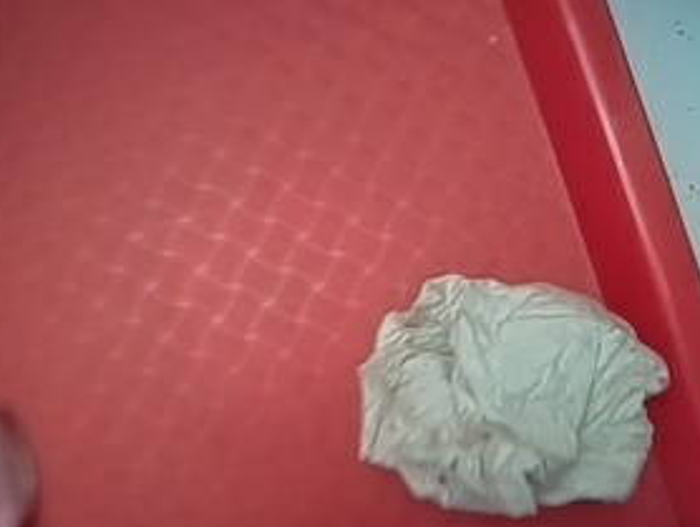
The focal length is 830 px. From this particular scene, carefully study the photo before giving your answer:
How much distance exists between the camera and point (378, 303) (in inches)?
7.32

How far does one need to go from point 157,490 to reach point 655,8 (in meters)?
0.16

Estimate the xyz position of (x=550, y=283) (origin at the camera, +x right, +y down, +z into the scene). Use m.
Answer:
(0.045, 0.004, 0.185)

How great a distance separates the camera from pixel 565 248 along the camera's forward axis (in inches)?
7.32

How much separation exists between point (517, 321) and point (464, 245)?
33 millimetres

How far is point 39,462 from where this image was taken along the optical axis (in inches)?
7.23

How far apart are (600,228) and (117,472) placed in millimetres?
119

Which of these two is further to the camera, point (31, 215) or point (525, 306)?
point (31, 215)

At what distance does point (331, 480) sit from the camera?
0.18 metres

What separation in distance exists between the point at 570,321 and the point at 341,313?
0.05 metres

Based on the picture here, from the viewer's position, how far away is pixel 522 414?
0.15 meters

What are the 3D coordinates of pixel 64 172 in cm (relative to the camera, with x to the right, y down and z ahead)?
(-6.5, -2.1, 19.1)

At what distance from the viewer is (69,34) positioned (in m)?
0.20

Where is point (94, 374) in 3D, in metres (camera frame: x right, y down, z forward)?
(-0.057, 0.024, 0.186)

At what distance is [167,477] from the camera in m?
0.18

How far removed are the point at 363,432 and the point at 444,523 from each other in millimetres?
32

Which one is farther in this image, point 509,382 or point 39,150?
point 39,150

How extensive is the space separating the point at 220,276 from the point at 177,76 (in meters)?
0.05

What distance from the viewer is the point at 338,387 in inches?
7.24

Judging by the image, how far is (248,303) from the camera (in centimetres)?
18.7

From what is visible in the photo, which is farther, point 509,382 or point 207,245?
point 207,245
